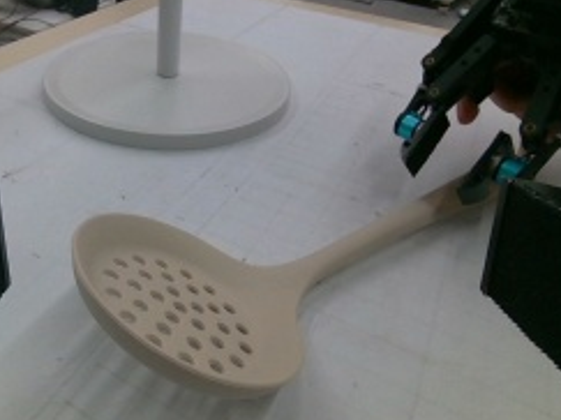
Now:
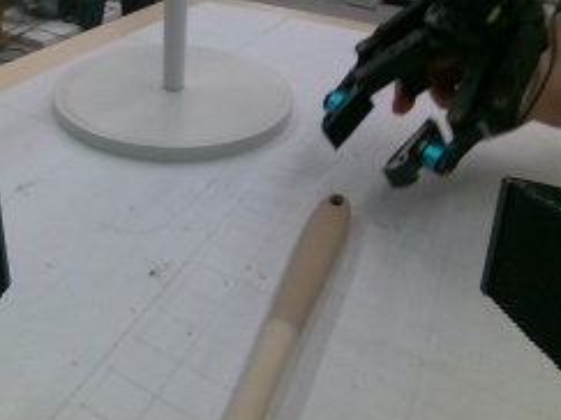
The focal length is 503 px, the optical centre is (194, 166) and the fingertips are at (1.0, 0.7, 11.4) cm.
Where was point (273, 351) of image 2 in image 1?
[269, 349]
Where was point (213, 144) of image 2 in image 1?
[208, 132]
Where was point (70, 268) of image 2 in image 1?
[58, 259]
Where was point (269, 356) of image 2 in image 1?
[265, 353]
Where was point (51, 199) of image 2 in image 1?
[40, 187]
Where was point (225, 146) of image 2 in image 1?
[220, 134]
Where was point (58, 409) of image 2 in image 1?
[42, 407]
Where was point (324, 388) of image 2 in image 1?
[323, 387]
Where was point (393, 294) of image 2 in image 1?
[394, 288]
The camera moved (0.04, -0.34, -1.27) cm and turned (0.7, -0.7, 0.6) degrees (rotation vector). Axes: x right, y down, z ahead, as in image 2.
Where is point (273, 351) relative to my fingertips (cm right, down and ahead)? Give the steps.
Same point in image 1: (269, 349)
Lens distortion: small
With the camera's turn undone = (269, 349) rotated by (-0.7, 0.7, -0.6) degrees = (278, 356)
Disparity in x = 278 - 273 = 5 px, too small to triangulate
Estimated depth: about 22.5 cm
Right of the camera = (x - centre x) * depth / focal length = (273 - 194) * 22.5 / 503 = 3.5 cm
Down from the camera = (y - centre y) * depth / focal length = (351 - 166) * 22.5 / 503 = 8.3 cm
Offset = (right, down, depth) - fingertips = (3.5, 8.3, 22.5) - (1.0, 0.7, 11.4) = (2.5, 7.6, 11.1) cm
Would closing now pinch that exact spot? no
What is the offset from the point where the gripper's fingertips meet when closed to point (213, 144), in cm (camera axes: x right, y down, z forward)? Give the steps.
Same point in image 1: (208, 132)
Lens distortion: small
With the camera's turn undone = (208, 132) rotated by (-0.7, 0.7, -0.6) degrees = (214, 138)
Disparity in y = 138 - 144 = -6 px, too small to triangulate
Estimated depth: about 36.7 cm
Right of the camera = (x - centre x) * depth / focal length = (213 - 194) * 36.7 / 503 = 1.4 cm
Down from the camera = (y - centre y) * depth / focal length = (144 - 166) * 36.7 / 503 = -1.6 cm
Offset = (right, down, depth) - fingertips = (1.4, -1.6, 36.7) - (1.0, 0.7, 11.4) = (0.4, -2.3, 25.3) cm
Would closing now pinch that exact spot? no
